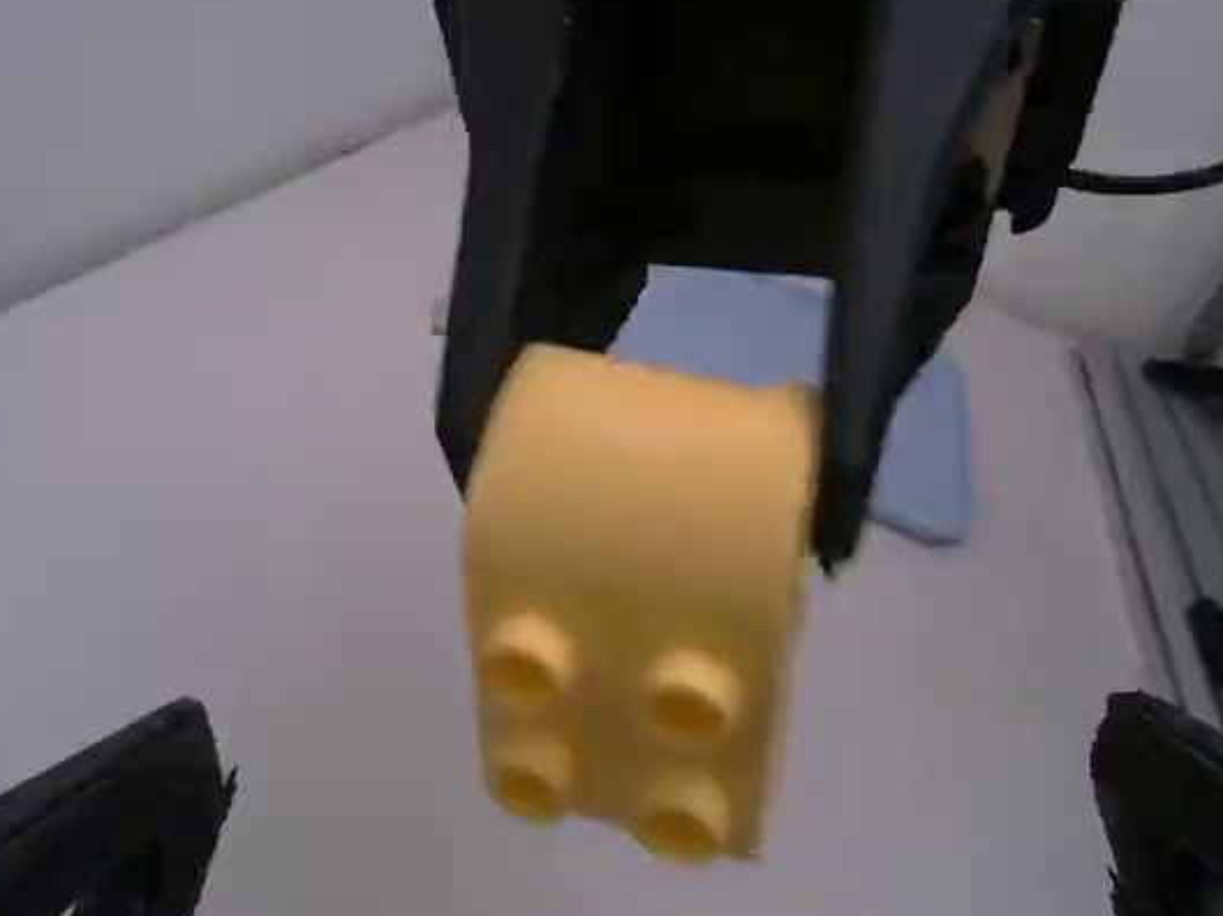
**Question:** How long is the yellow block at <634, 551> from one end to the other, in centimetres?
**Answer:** 4.4 centimetres

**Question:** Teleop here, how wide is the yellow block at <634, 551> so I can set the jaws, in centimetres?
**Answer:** 3.0 centimetres

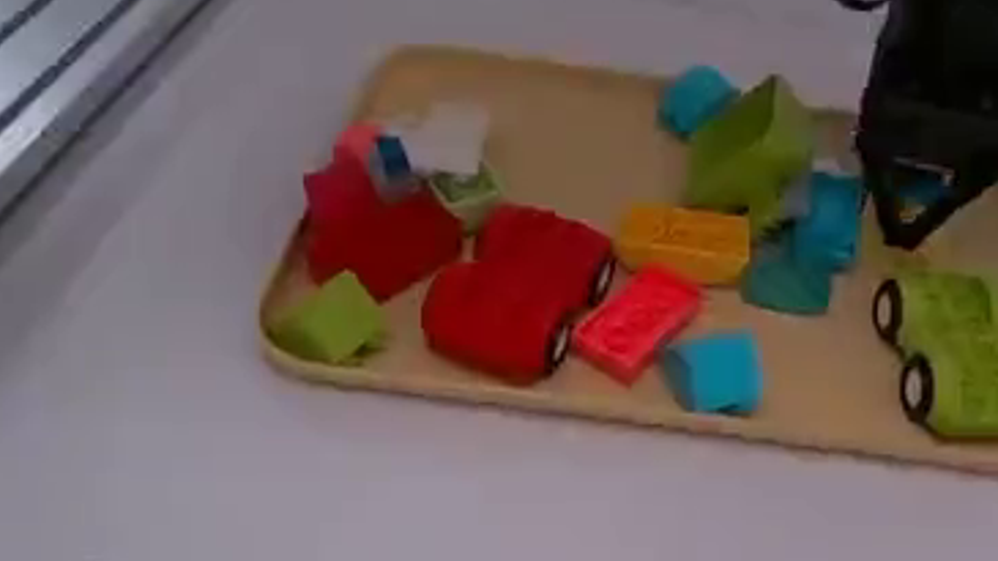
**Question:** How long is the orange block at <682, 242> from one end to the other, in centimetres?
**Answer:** 6.1 centimetres

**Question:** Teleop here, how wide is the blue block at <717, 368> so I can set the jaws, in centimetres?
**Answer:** 3.9 centimetres

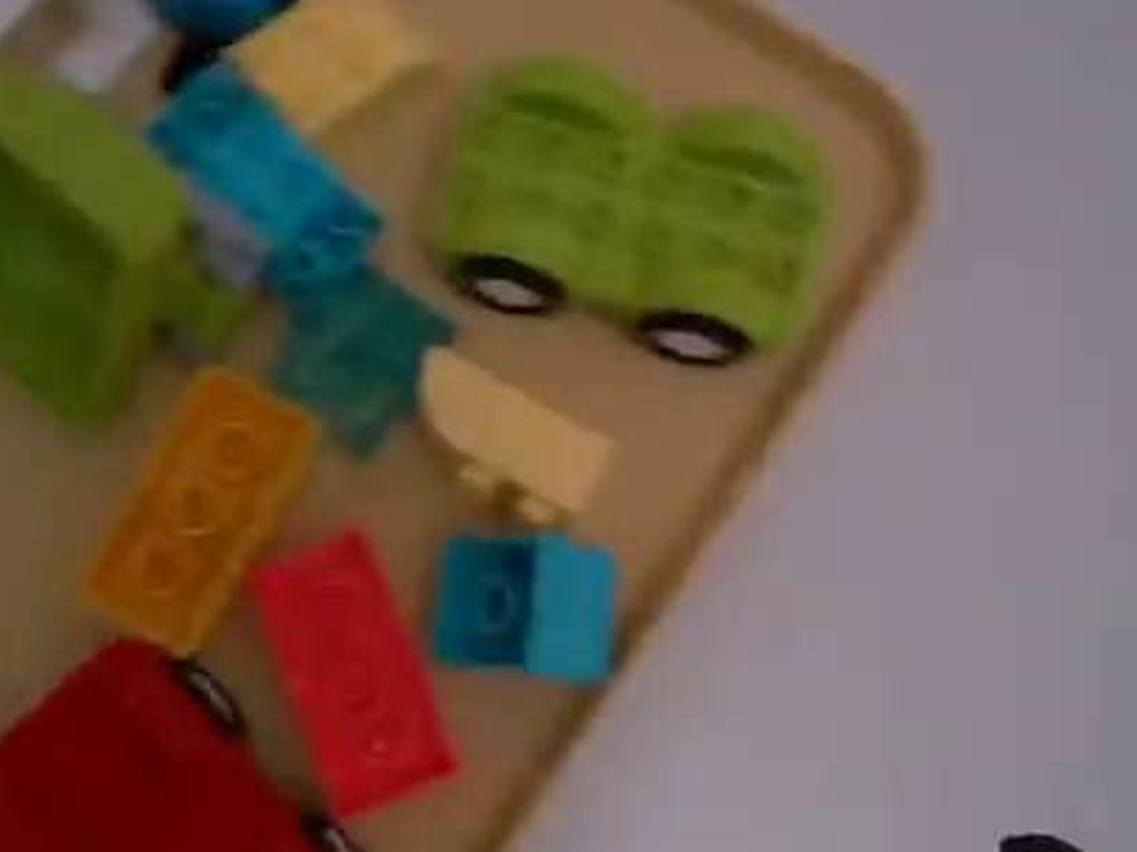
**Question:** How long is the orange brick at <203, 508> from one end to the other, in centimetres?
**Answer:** 6.5 centimetres

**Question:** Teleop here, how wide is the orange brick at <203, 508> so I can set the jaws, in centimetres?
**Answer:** 3.4 centimetres

